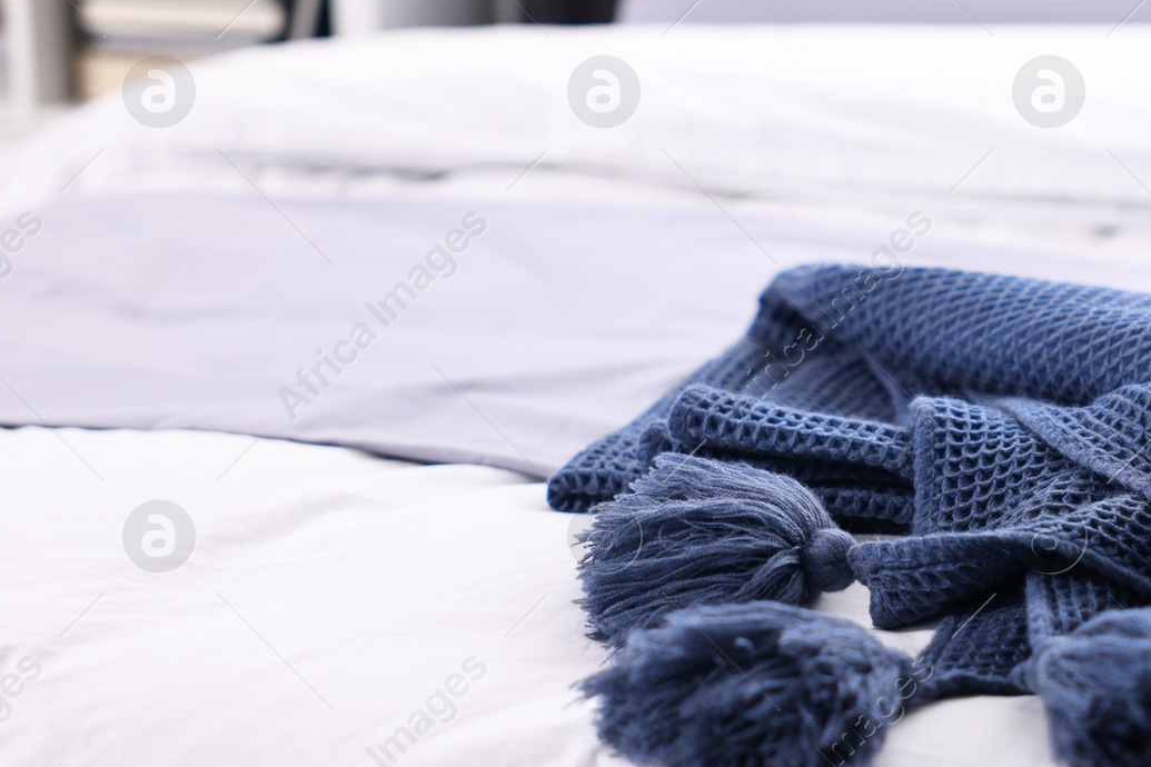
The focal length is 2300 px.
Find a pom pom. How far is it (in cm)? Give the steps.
Pixel: (752, 703)
Edges: (581, 688), (901, 706)
Span in the image = sqrt((901 - 581)**2 + (706 - 688)**2) = 321 px
True span ~ 13.0 cm
Depth = focal length * true span / span in the image = 2300 * 13.0 / 321 = 93.1 cm
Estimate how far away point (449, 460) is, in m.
1.241
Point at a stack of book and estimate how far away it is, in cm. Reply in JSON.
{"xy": [168, 15], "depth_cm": 262.1}
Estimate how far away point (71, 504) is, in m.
1.130
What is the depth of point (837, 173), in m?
1.699
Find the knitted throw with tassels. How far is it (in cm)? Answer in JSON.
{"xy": [1093, 543], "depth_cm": 102.0}
